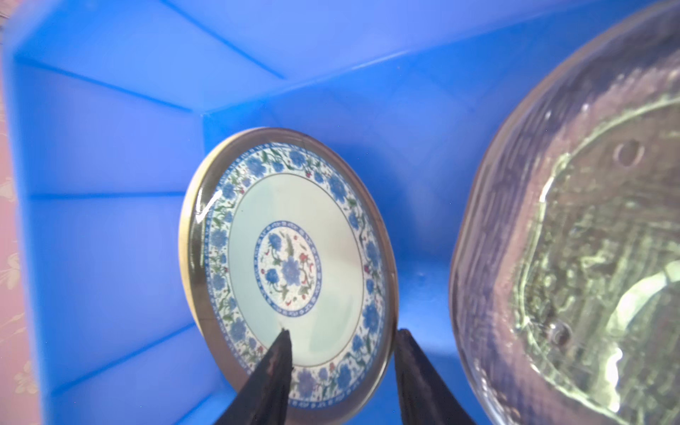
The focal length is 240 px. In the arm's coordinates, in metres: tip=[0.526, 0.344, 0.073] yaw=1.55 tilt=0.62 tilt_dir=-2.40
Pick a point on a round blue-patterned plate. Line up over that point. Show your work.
Round blue-patterned plate: at (287, 259)
Spot straight below the gripper: (365, 315)
Gap right in the image ≈ -0.053 m
Gap up in the image ≈ 0.020 m
Image right, in the arm's axes = (cos(yaw), sin(yaw)) = (cos(1.55), sin(1.55)) = (0.021, 1.000)
Image up, in the arm's axes = (-sin(yaw), cos(yaw)) = (-1.000, 0.021)
Move = gap right × image right + gap up × image up = -0.053 × (0.021, 1.000) + 0.020 × (-1.000, 0.021) = (-0.021, -0.053) m
Target = tip + move = (0.526, 0.344) + (-0.021, -0.053) = (0.505, 0.291) m
Length of the move = √((-0.021)² + (-0.053)²) = 0.057 m
Lined up already (within 0.02 m)? 0.057 ≥ 0.02, so no
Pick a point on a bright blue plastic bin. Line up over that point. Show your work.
Bright blue plastic bin: at (135, 80)
Spot straight below the gripper: (365, 315)
Gap right in the image ≈ -0.135 m
Gap up in the image ≈ 0.119 m
Image right, in the arm's axes = (cos(yaw), sin(yaw)) = (cos(1.55), sin(1.55)) = (0.021, 1.000)
Image up, in the arm's axes = (-sin(yaw), cos(yaw)) = (-1.000, 0.021)
Move = gap right × image right + gap up × image up = -0.135 × (0.021, 1.000) + 0.119 × (-1.000, 0.021) = (-0.122, -0.133) m
Target = tip + move = (0.526, 0.344) + (-0.122, -0.133) = (0.404, 0.211) m
Length of the move = √((-0.122)² + (-0.133)²) = 0.180 m
Lined up already (within 0.02 m)? 0.180 ≥ 0.02, so no
